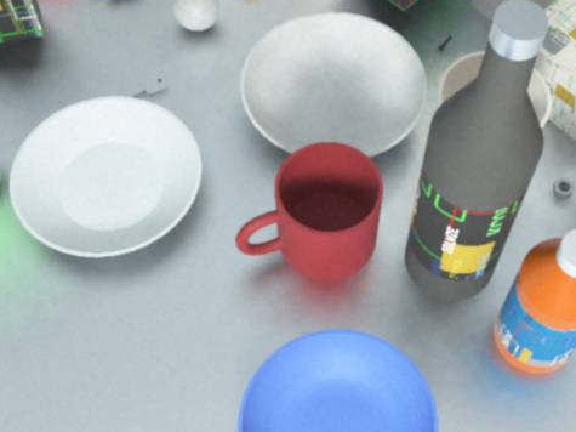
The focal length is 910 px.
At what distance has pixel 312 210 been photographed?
775 mm

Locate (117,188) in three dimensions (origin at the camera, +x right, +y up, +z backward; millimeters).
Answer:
(-144, 23, -790)

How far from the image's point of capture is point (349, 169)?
0.740m

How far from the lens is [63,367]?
719 millimetres

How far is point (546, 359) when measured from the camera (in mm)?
678

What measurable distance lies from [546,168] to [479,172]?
0.825 feet

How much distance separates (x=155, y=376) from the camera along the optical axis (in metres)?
0.713

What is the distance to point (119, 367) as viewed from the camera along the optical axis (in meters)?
0.718

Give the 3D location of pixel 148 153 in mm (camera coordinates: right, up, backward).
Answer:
(-121, 54, -806)

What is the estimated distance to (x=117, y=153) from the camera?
31.77 inches

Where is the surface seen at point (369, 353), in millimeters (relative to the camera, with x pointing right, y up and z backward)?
(62, -105, -693)

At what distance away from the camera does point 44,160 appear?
0.794 metres

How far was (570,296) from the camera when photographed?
0.602 meters
